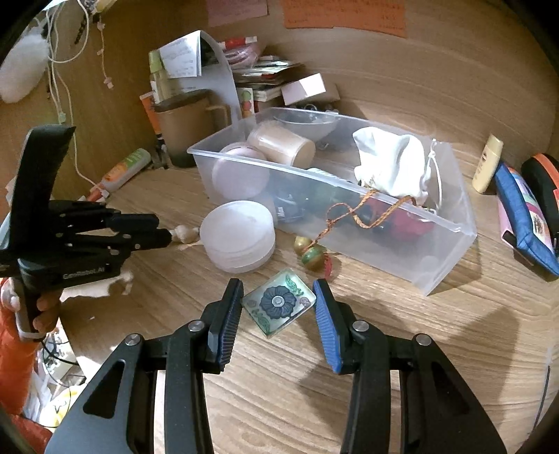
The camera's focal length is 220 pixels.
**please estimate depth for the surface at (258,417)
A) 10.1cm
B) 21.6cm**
A

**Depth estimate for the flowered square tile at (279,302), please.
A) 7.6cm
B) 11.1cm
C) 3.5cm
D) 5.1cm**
B

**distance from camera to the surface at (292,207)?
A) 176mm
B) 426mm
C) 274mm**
A

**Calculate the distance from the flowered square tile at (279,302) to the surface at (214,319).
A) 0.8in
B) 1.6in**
B

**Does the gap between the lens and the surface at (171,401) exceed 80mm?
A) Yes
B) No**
B

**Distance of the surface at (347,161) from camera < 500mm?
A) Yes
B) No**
A

